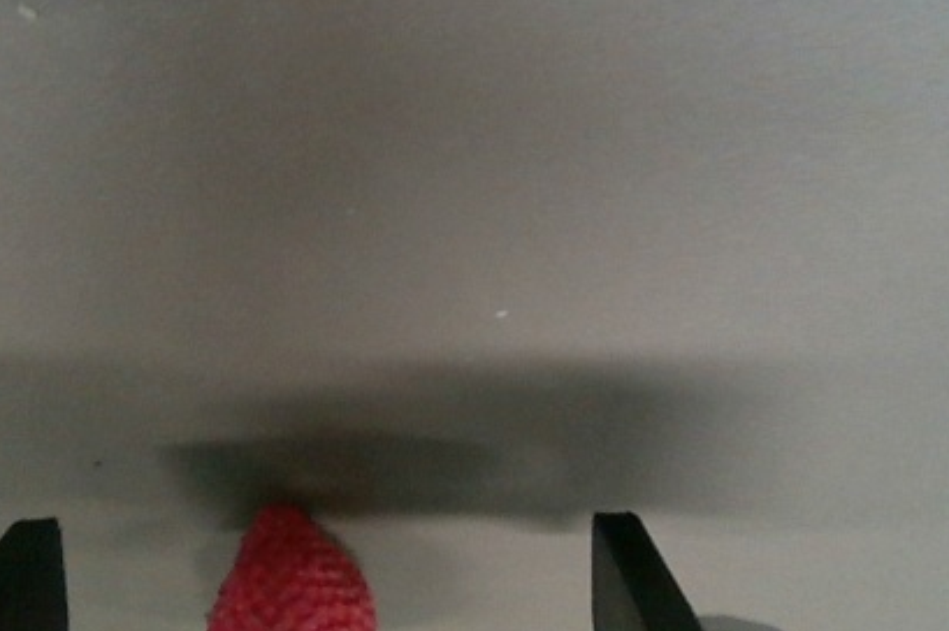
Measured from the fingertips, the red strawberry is 1.7 centimeters away.
